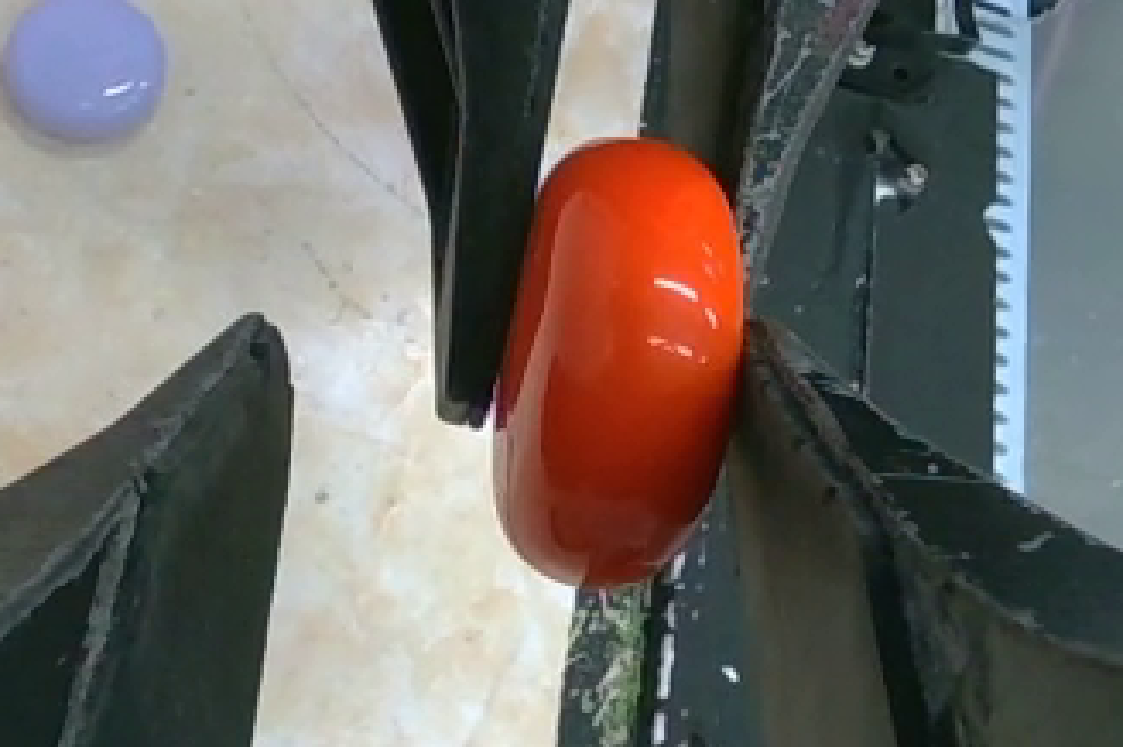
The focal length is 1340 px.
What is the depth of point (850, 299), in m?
0.483
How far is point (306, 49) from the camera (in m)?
0.461
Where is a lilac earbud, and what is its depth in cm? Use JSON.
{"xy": [83, 56], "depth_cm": 41.6}
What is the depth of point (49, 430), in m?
0.394
